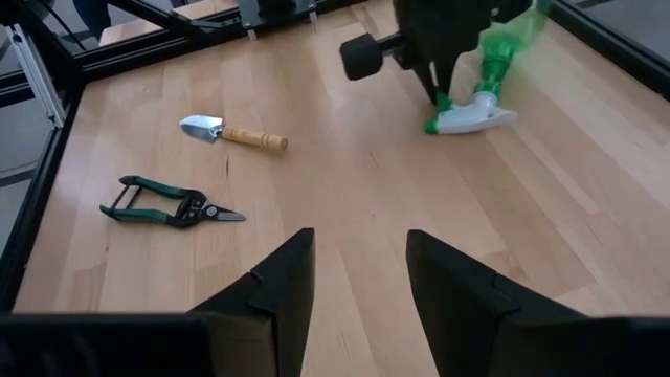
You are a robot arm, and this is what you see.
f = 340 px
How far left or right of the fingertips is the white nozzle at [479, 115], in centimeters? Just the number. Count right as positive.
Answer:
+14.5
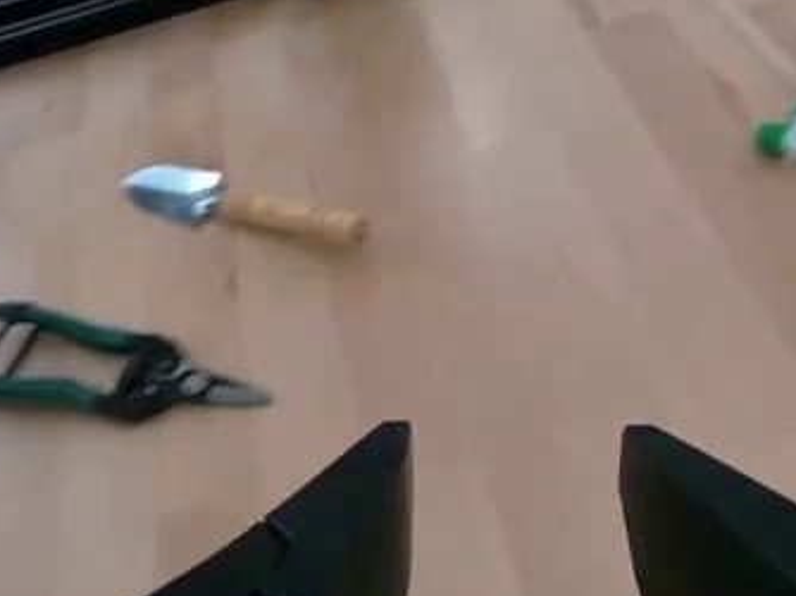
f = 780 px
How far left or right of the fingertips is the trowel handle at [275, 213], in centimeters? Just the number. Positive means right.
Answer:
-10.5
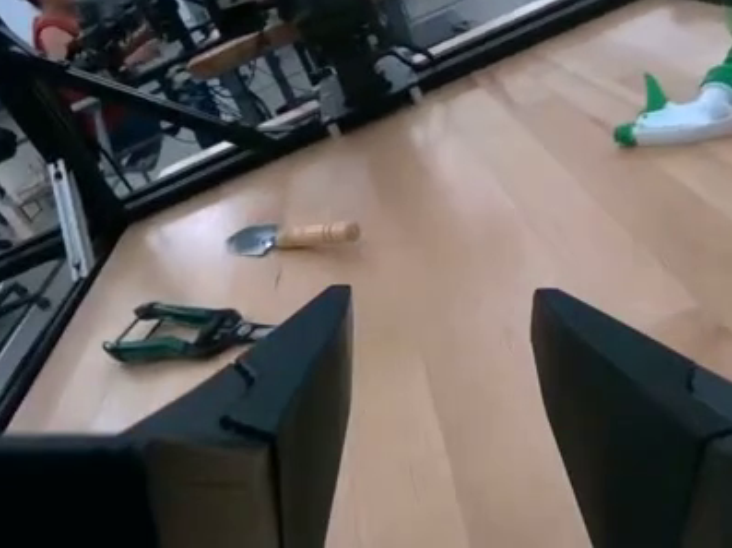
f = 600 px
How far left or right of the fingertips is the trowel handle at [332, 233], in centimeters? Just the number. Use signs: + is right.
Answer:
-5.8
